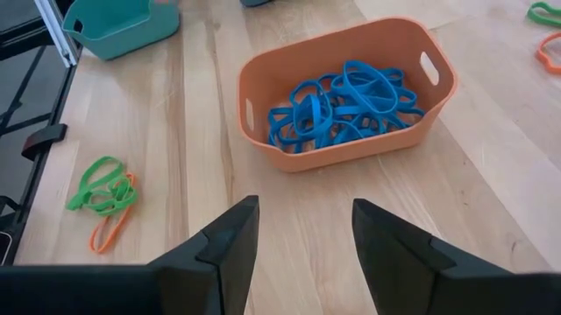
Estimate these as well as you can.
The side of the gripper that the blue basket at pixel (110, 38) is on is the left.
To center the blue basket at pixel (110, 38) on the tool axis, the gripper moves 25.1 centimetres to the left and 7.5 centimetres up.
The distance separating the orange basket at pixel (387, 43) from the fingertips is 20.0 centimetres.
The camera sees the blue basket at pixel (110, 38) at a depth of 39.3 centimetres.
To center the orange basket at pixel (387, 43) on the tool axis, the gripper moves 8.1 centimetres to the right and 6.4 centimetres up.
